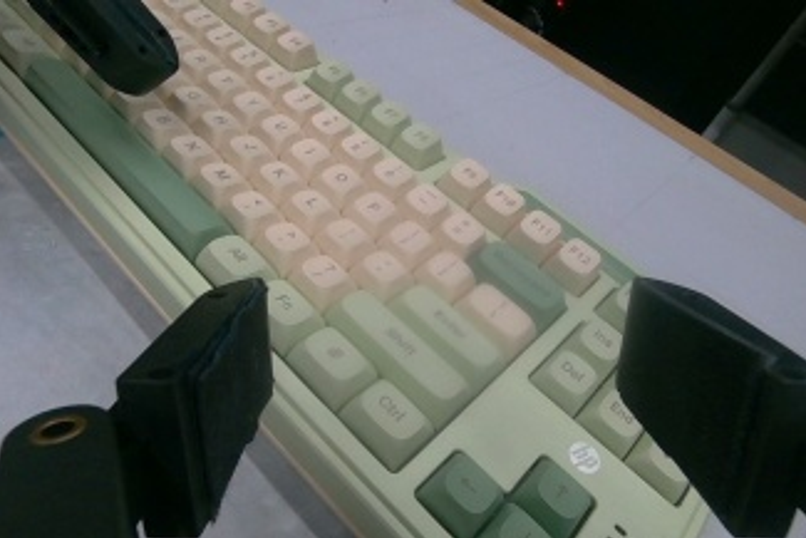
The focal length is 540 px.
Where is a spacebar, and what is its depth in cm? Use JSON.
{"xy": [182, 216], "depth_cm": 17.8}
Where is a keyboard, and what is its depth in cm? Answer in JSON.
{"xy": [264, 172], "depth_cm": 20.2}
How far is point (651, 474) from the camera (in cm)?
16.3
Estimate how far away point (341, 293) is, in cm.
17.6
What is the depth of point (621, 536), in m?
0.151
